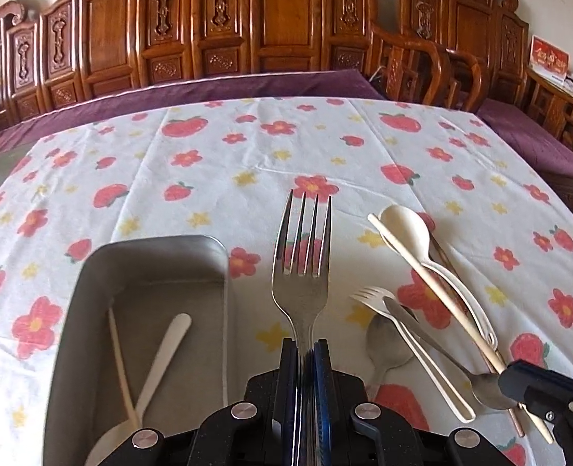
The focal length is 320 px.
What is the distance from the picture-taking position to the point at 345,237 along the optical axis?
316 millimetres

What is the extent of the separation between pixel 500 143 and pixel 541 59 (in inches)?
47.62

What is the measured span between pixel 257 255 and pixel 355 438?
0.24 meters

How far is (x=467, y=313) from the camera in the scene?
9.79 inches

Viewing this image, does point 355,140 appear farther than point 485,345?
Yes

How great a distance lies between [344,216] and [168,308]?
202 millimetres

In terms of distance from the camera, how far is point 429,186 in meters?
0.39

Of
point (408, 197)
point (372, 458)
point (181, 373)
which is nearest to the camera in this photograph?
point (372, 458)

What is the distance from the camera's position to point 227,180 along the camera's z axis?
15.23 inches

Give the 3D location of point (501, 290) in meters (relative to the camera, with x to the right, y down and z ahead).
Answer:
(0.219, 0.053, 0.269)

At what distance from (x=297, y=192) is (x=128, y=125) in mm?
385

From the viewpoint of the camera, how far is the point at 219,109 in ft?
1.82

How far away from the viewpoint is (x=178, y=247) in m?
0.24

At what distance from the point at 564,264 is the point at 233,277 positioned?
40.8 centimetres

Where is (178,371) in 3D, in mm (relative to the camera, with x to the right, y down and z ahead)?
(-82, 101, 212)

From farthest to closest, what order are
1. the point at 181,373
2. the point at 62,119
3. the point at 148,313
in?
1. the point at 62,119
2. the point at 148,313
3. the point at 181,373

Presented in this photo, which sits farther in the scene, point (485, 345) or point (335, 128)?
point (335, 128)

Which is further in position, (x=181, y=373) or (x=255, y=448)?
(x=181, y=373)

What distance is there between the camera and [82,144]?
1.618ft

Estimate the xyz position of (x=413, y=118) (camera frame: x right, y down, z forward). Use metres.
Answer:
(0.244, -0.231, 0.564)

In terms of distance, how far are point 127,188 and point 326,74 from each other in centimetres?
94.1

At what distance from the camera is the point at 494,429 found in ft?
0.56

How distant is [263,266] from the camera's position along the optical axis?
11.34 inches
